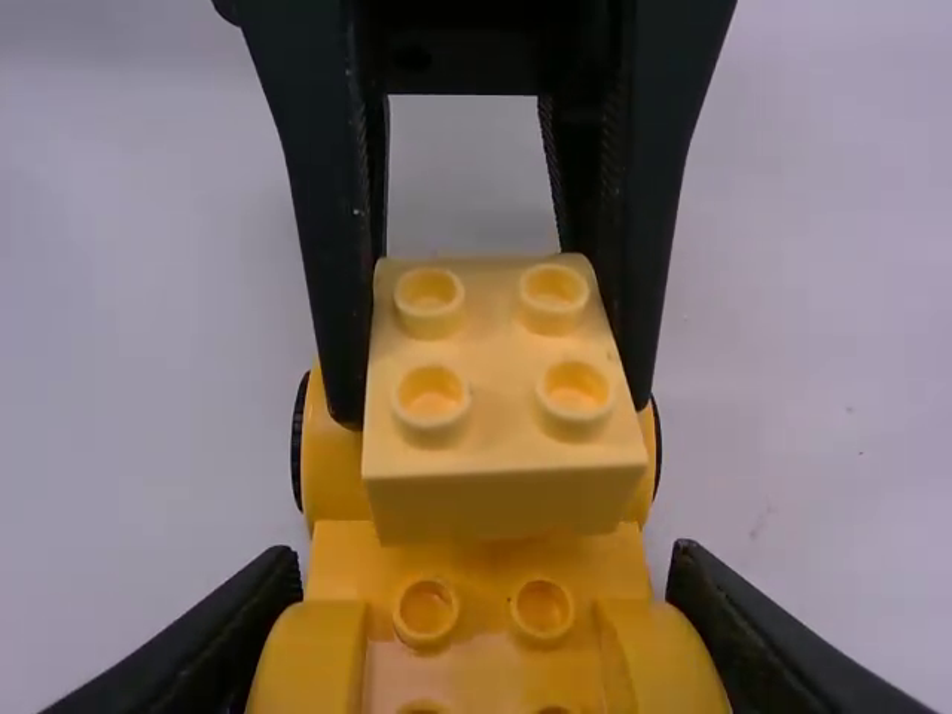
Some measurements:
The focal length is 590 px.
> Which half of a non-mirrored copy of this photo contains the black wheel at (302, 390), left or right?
left
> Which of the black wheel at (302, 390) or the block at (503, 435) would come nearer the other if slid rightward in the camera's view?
the black wheel
